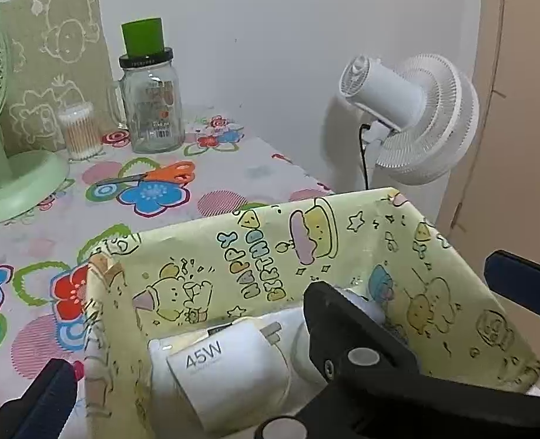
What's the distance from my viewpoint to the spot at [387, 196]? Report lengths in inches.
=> 9.2 inches
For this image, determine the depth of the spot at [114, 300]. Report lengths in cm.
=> 17.4 centimeters
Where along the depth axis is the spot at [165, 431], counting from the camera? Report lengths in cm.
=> 17.8 centimeters
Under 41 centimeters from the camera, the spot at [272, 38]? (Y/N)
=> N
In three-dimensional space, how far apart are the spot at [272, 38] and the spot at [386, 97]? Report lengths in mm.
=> 237 millimeters
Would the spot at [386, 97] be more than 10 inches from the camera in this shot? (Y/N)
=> Y
